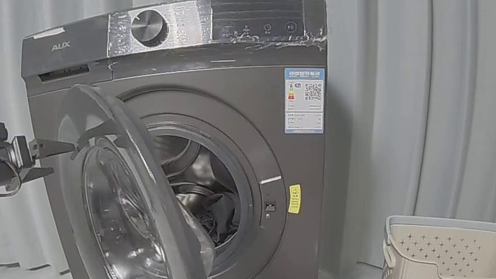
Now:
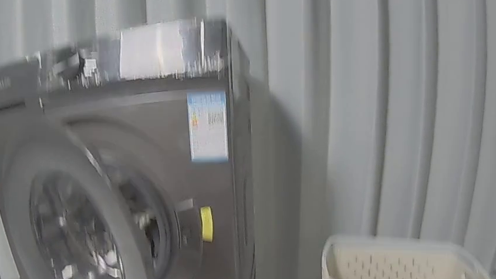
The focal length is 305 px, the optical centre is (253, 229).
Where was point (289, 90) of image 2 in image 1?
[341, 71]
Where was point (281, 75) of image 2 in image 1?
[331, 54]
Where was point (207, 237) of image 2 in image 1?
[293, 212]
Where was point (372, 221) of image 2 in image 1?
[414, 201]
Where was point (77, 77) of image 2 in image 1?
[156, 40]
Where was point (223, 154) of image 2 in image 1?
[318, 128]
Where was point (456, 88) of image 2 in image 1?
[494, 75]
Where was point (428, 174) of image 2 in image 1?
[465, 157]
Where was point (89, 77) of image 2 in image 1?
[171, 41]
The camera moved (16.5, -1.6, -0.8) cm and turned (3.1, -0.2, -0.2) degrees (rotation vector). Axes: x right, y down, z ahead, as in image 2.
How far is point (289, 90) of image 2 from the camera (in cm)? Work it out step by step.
Same point in image 1: (341, 71)
Lens distortion: too large to triangulate
Depth by eye ≈ 93.0 cm
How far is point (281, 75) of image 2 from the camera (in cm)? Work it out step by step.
Same point in image 1: (331, 54)
Lens distortion: too large to triangulate
Depth by eye ≈ 92.3 cm
